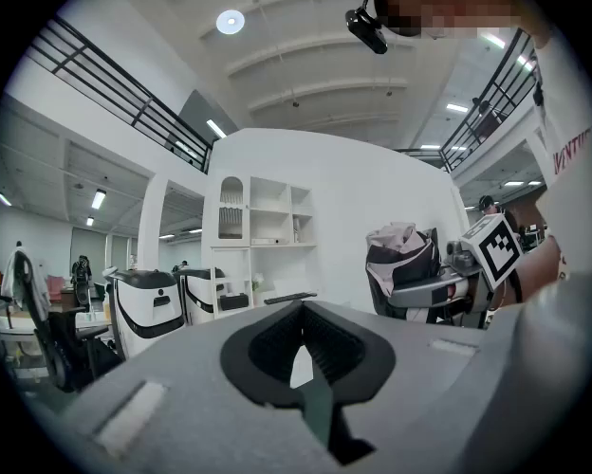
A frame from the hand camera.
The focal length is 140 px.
Q1. Tell me the distance from the viewpoint to the surface at 265,213. In m, please. A rough figure will do. Reply in plain English.
A1. 1.3 m, roughly.

Q2. Work out how far the surface at 332,149 is from the camera's viewpoint. In m, please. A rough figure will do. Reply in plain English.
A2. Looks like 1.7 m.

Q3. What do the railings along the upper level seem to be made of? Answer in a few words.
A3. Dark painted metal

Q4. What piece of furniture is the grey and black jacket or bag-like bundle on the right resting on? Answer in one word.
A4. Chair

Q5. depth of the surface at 305,180
In m, please. A rough figure will do. Reply in plain English.
A5. Roughly 1.7 m from the viewpoint.

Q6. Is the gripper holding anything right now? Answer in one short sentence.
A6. No, the gripper doesn't appear to be holding anything.

